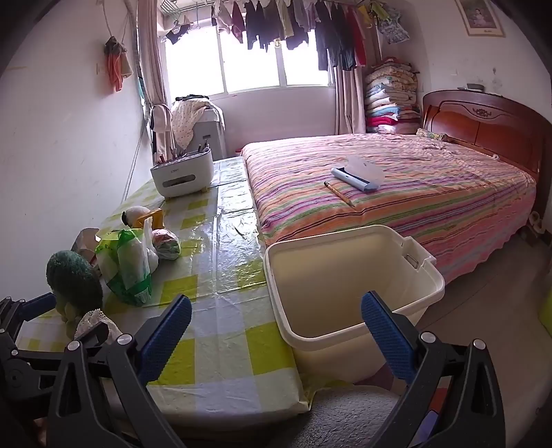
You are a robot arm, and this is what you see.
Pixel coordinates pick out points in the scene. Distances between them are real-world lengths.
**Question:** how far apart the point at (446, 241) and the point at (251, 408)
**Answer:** Roughly 0.646 meters.

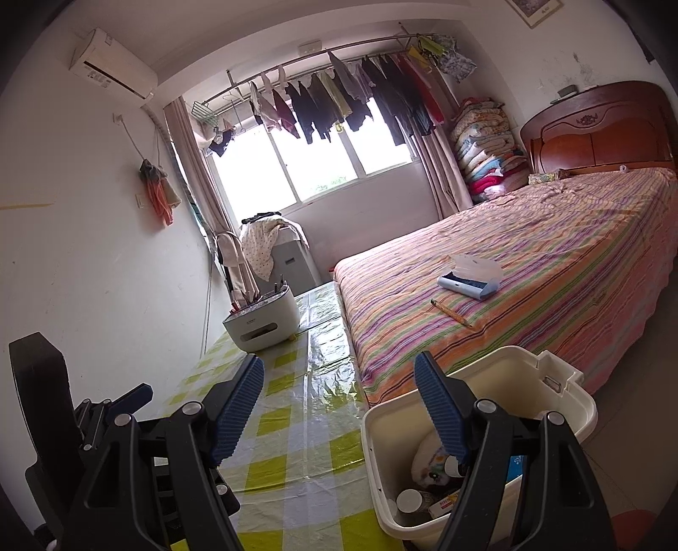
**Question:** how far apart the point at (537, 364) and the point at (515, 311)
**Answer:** Roughly 0.152 meters.

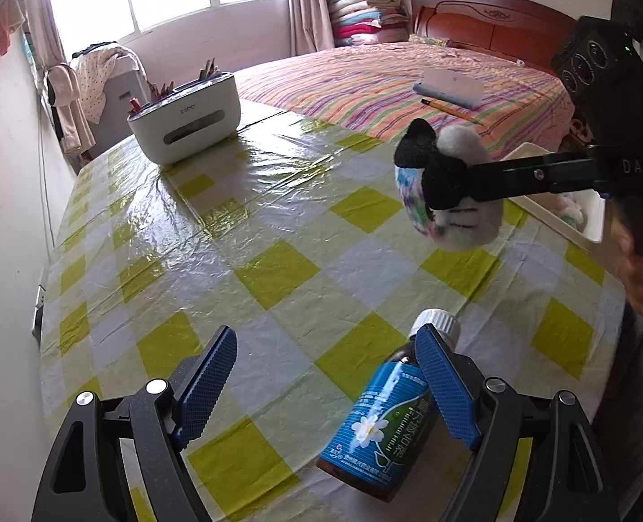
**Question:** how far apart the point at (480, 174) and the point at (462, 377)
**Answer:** Roughly 0.094 meters.

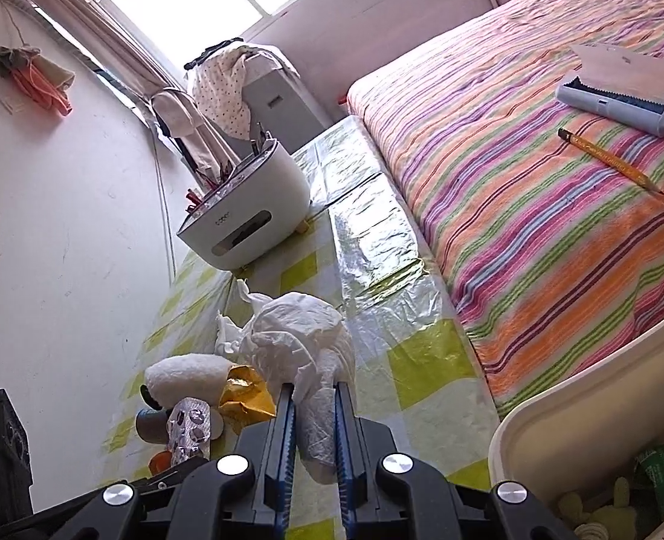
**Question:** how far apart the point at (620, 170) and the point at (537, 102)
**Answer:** Roughly 0.194 meters.

